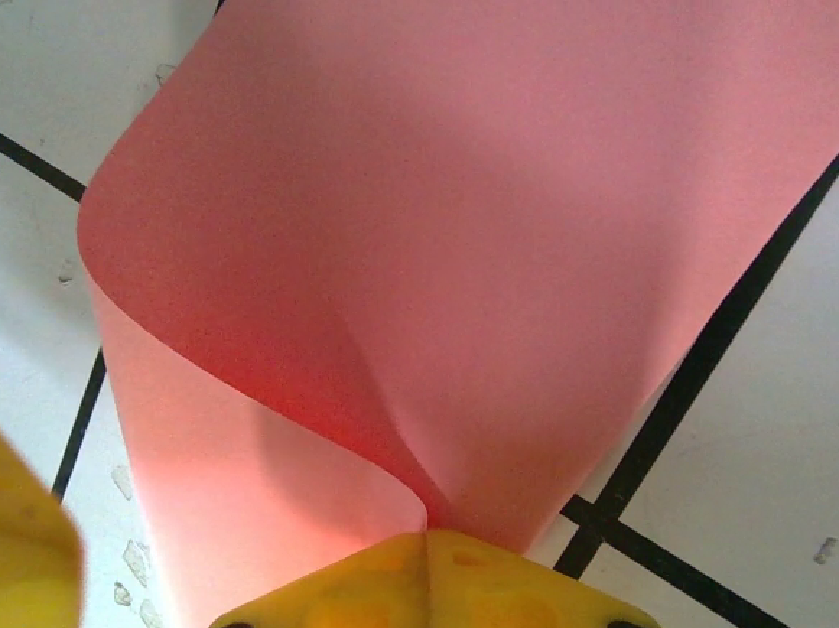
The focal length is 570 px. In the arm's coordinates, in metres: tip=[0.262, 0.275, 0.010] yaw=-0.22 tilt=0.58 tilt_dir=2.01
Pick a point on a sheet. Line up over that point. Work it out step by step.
Sheet: pixel (458, 246)
Where the gripper would land: (429, 559)
Error right in the image ≈ 0.007 m
Error up in the image ≈ 0.051 m
Image right, in the arm's axes = (cos(yaw), sin(yaw)) = (cos(-0.22), sin(-0.22)) = (0.976, -0.218)
Image up, in the arm's axes = (-sin(yaw), cos(yaw)) = (0.218, 0.976)
Move = error right · image right + error up · image up = 0.007 · (0.976, -0.218) + 0.051 · (0.218, 0.976) = (0.018, 0.048) m
Goal = tip + move = (0.262, 0.275) + (0.018, 0.048) = (0.280, 0.323) m
Length of the move = √(0.018² + 0.048²) = 0.051 m
Lined up to begin with (within 0.02 m)? 0.051 ≥ 0.02, so no
